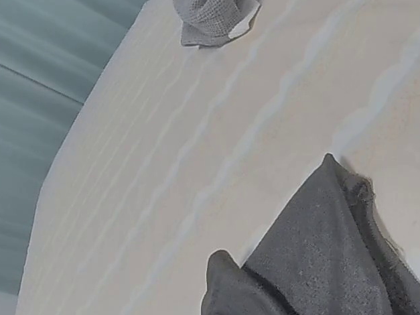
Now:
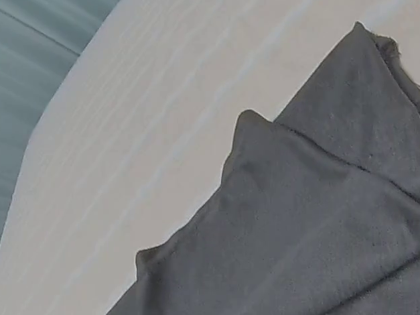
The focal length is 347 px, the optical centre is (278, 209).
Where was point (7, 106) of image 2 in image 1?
[15, 158]
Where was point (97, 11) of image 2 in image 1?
[96, 59]
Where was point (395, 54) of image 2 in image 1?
[369, 197]
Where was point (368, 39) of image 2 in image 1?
[336, 182]
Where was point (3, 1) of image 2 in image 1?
[1, 56]
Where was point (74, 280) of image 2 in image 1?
out of view
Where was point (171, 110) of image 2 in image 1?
[157, 207]
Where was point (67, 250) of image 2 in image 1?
out of view
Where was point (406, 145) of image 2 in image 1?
out of view
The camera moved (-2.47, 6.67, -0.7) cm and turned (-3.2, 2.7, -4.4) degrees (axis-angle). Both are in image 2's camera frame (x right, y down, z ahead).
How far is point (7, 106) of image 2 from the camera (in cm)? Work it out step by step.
Match in image 1: (15, 158)
Lens distortion: too large to triangulate
Depth ≈ 139.6 cm
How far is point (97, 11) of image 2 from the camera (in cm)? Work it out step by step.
Match in image 1: (96, 59)
Lens distortion: too large to triangulate
Depth ≈ 124.7 cm
